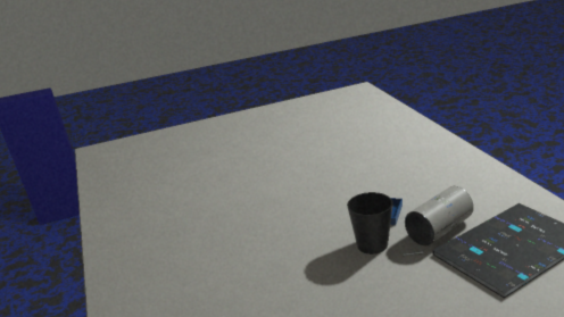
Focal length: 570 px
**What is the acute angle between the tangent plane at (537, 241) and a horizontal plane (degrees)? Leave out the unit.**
0

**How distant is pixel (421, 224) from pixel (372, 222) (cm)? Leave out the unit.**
8.9

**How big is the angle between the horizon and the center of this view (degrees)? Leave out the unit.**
25

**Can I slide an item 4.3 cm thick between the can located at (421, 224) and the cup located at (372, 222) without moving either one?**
No

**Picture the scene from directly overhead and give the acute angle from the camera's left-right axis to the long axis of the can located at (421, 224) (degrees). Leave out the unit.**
39

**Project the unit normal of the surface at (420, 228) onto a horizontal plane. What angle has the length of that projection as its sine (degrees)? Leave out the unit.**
90

